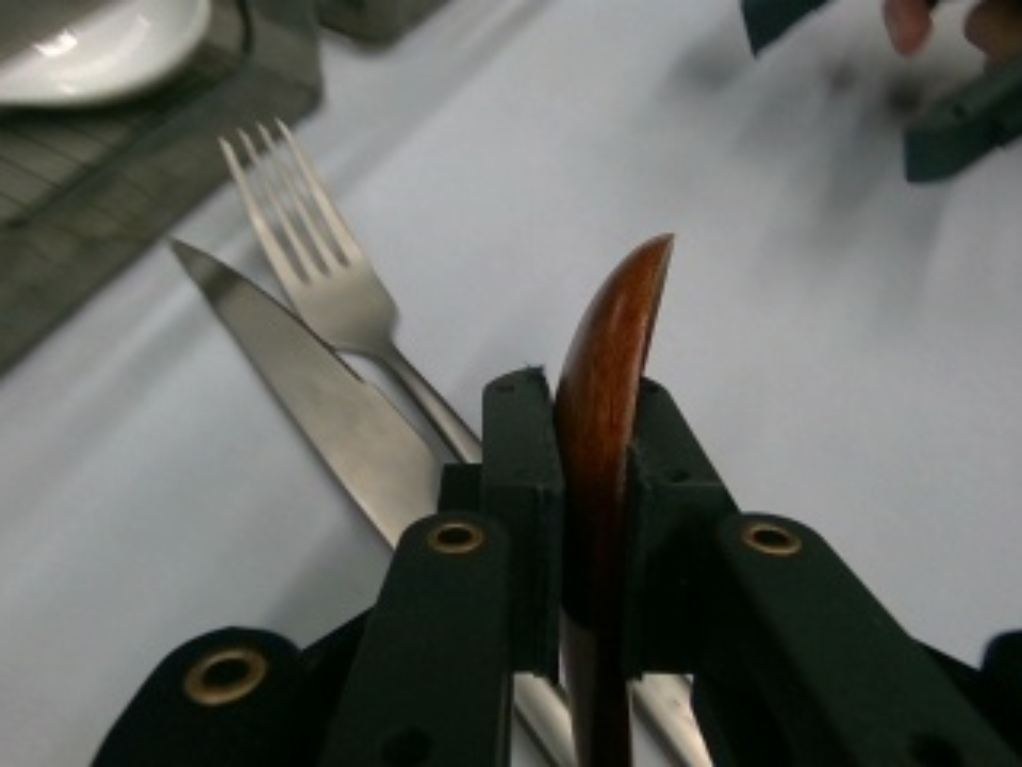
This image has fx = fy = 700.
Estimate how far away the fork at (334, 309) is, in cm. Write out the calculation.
True size ~ 2.3 cm
Endpoints: (308, 325), (379, 282)
Apparent size = sqrt((379 - 308)**2 + (325 - 282)**2) = 83 px
Depth = focal length * true size / apparent size = 700 * 2.3 / 83 = 19.4 cm
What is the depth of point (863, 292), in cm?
21.2
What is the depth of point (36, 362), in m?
0.164
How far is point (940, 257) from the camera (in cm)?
22.5
